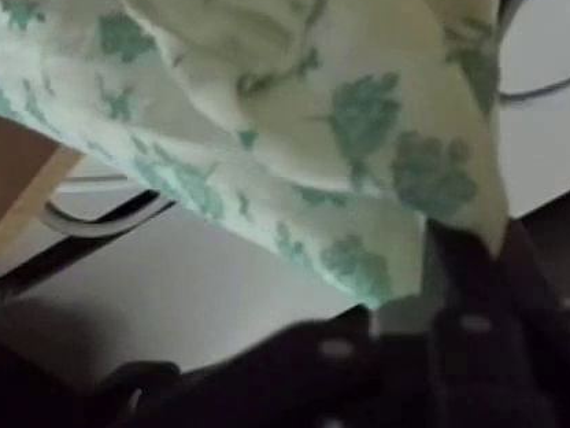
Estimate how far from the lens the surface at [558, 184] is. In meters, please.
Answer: Roughly 0.693 meters
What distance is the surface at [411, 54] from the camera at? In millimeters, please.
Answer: Roughly 160 millimeters
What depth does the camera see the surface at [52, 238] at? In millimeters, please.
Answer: Roughly 633 millimeters
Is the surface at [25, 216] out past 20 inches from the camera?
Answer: No
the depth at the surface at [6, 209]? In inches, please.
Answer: Roughly 11.3 inches
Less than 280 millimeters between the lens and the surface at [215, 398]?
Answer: Yes
